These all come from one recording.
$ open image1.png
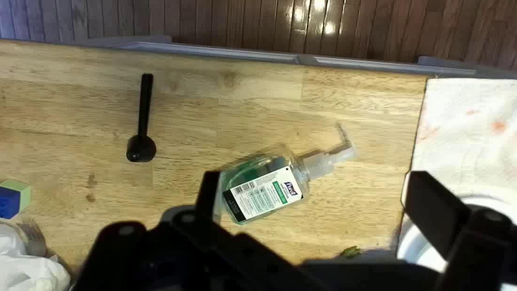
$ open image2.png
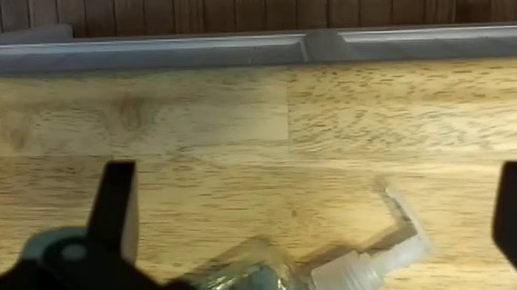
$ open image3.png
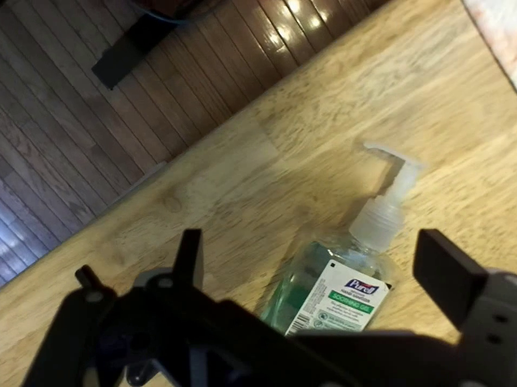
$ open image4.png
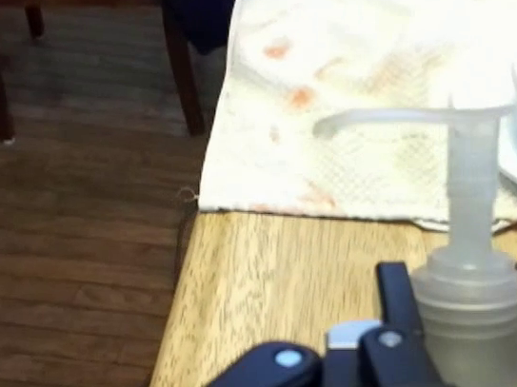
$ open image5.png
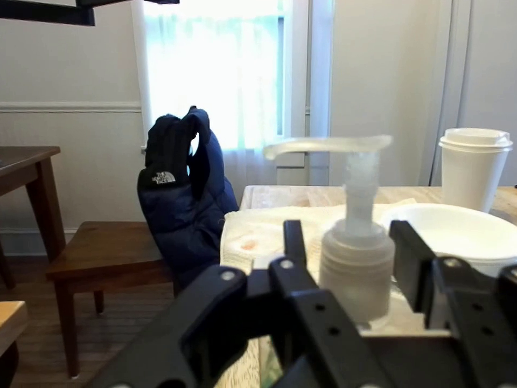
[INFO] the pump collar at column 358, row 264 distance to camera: 14.1 centimeters.
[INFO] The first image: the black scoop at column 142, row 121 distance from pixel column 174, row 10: 97.9 centimeters.
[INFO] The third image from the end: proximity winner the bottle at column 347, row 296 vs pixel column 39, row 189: The bottle at column 347, row 296.
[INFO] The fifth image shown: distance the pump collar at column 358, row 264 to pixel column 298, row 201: 49.6 centimeters.
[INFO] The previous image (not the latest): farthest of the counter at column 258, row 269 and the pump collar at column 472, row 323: The counter.
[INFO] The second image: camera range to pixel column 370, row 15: 126.0 centimeters.
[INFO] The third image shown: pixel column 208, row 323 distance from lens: 8.9 centimeters.
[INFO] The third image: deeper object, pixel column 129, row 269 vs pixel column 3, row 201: Pixel column 3, row 201.
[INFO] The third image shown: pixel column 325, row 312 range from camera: 28.1 centimeters.
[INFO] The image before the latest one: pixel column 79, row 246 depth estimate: 153.3 centimeters.
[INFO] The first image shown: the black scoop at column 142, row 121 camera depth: 42.4 centimeters.
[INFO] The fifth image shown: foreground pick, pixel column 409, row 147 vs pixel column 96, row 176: Pixel column 409, row 147.
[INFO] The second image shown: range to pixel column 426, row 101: 35.7 centimeters.
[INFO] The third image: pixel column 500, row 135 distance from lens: 27.1 centimeters.
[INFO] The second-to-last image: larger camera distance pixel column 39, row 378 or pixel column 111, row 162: Pixel column 111, row 162.
